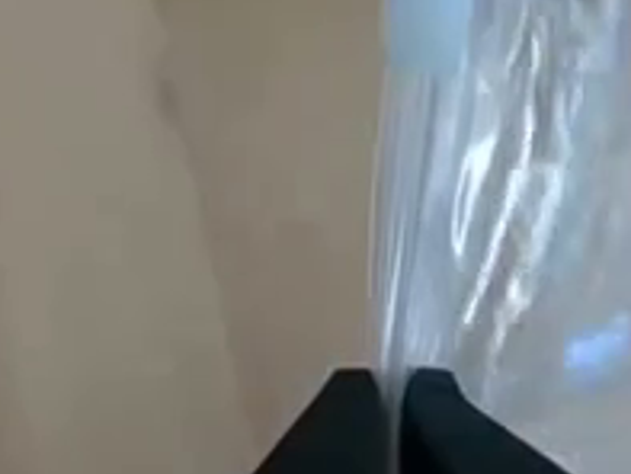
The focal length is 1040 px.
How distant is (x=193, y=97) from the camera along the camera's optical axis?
22.9 cm

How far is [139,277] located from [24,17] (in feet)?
0.209

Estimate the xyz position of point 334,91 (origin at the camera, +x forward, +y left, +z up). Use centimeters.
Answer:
(23.2, -0.4, 3.3)

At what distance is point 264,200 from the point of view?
8.92 inches

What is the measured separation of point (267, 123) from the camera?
0.230 m

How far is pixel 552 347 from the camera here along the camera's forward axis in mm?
226

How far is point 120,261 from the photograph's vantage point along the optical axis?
22.1cm

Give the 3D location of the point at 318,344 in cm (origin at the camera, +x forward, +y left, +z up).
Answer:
(22.2, -0.1, -2.3)

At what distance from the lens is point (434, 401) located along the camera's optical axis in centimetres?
9.7

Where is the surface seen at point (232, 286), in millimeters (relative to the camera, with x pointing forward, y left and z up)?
(223, 18, -11)

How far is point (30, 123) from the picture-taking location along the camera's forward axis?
0.737 feet

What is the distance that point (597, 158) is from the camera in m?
0.234

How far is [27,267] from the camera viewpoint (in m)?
0.219
